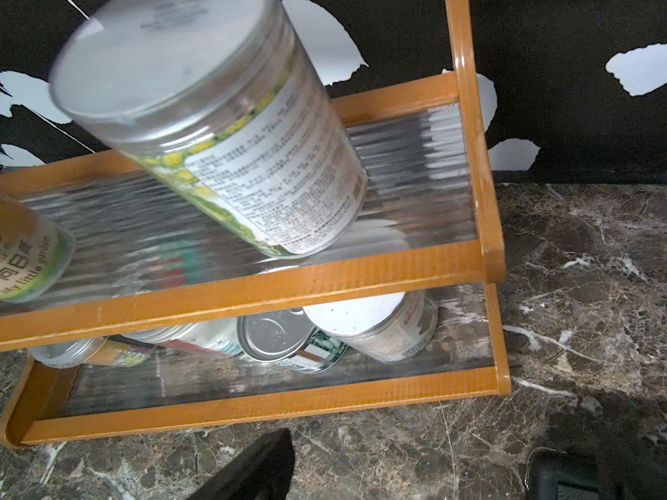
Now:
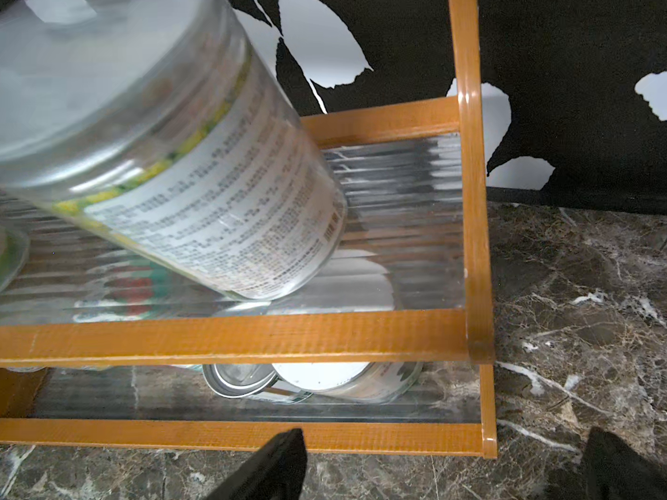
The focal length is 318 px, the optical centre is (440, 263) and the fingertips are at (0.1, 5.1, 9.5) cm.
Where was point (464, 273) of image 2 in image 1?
[474, 216]
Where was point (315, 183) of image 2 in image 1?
[344, 148]
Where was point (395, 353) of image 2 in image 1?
[424, 279]
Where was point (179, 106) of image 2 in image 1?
[259, 72]
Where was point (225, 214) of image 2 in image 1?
[284, 166]
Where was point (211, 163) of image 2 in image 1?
[277, 120]
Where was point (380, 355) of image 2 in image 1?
[411, 282]
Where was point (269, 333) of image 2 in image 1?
[313, 279]
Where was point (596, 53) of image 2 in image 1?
[568, 37]
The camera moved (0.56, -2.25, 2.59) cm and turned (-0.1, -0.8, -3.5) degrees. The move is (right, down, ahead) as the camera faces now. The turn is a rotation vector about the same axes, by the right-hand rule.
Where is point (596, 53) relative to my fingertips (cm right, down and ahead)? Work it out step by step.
Same point in image 1: (568, 37)
Lens distortion: small, but non-square pixels can throw off triangulation
Depth ≈ 23.2 cm
Right of the camera ≈ 11.4 cm
Down from the camera ≈ -14.3 cm
Offset = (right, down, depth) − fingertips = (11.4, -14.3, 23.2) − (0.1, 5.1, 9.5) = (11.3, -19.4, 13.7) cm
If I closed now, would that point be between the fingertips? no
